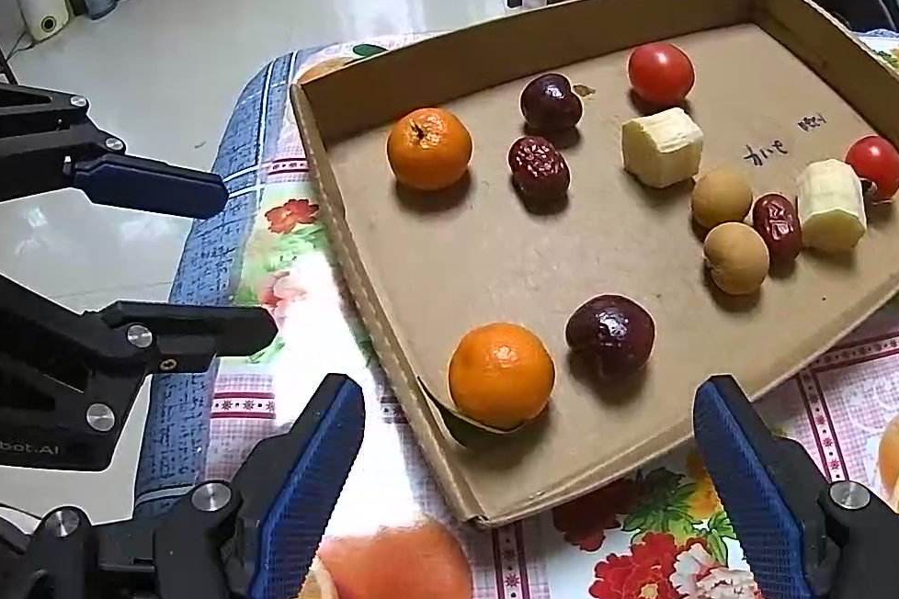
If a gripper is opened to exactly fit the cardboard tray at x=431, y=266 and then used on the orange at x=503, y=370, would the opening be too narrow or too wide?
too wide
Is the cardboard tray at x=431, y=266 more likely than the orange at x=503, y=370 to fit entirely within the robot hand?
no
